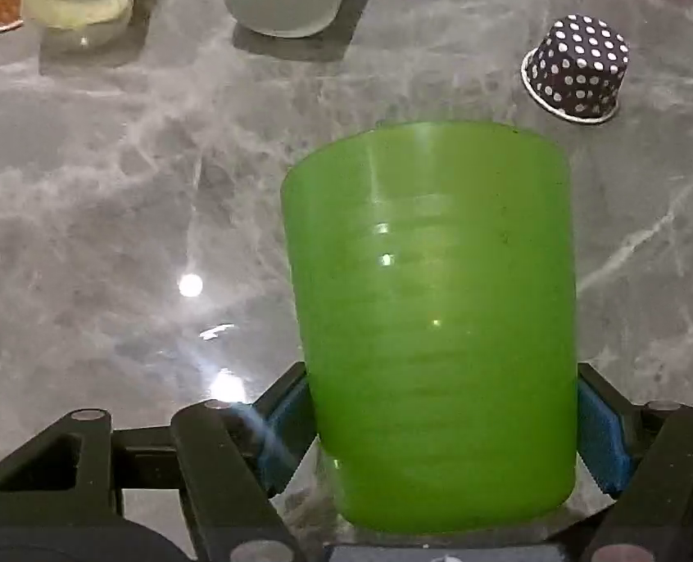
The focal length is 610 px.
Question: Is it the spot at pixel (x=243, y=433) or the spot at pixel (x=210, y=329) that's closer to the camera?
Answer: The spot at pixel (x=243, y=433) is nearer the lens.

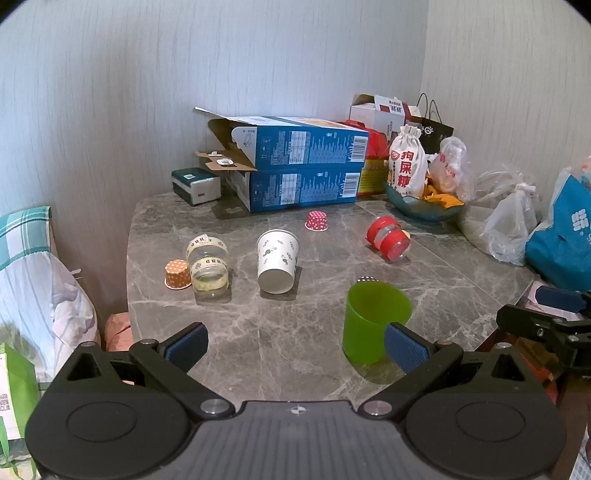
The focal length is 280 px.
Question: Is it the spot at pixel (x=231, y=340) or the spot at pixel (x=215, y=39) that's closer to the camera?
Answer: The spot at pixel (x=231, y=340) is nearer the lens.

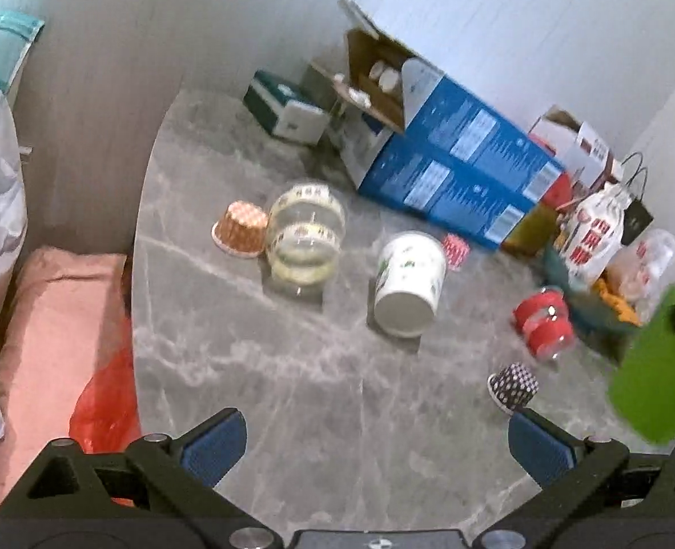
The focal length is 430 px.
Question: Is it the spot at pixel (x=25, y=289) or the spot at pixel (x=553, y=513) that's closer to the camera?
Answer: The spot at pixel (x=553, y=513) is nearer the lens.

